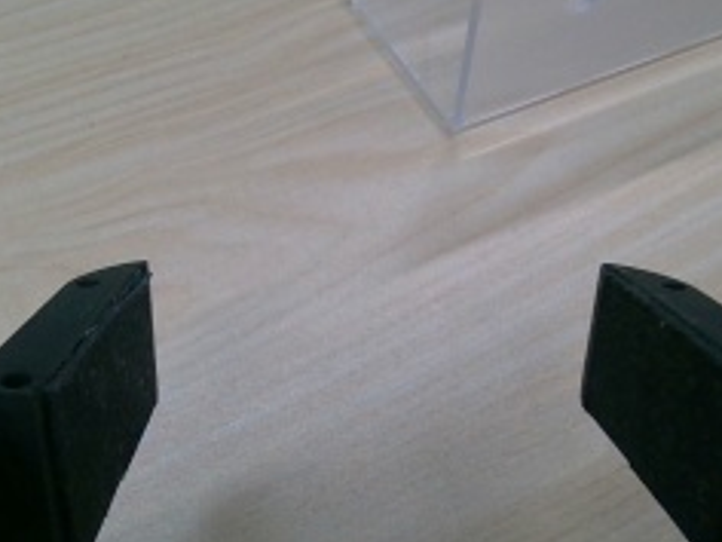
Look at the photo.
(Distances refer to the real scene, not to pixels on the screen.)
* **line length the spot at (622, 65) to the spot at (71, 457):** 172 millimetres
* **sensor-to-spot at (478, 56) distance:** 151 millimetres
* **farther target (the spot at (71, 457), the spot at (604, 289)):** The spot at (604, 289)
